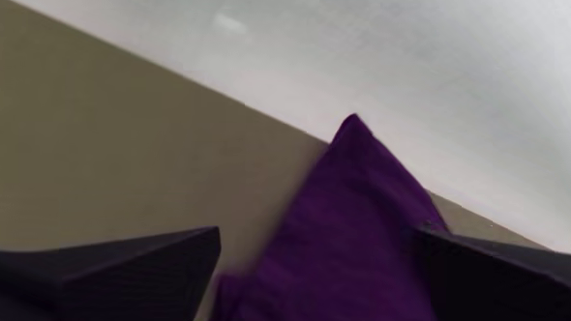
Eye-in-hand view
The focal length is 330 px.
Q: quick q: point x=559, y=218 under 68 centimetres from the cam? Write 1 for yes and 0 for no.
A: 1
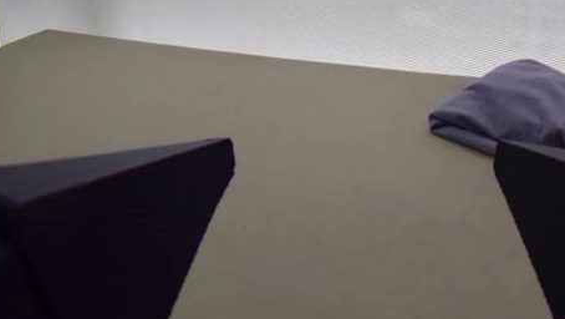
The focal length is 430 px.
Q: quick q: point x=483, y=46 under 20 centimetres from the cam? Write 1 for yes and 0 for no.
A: 0
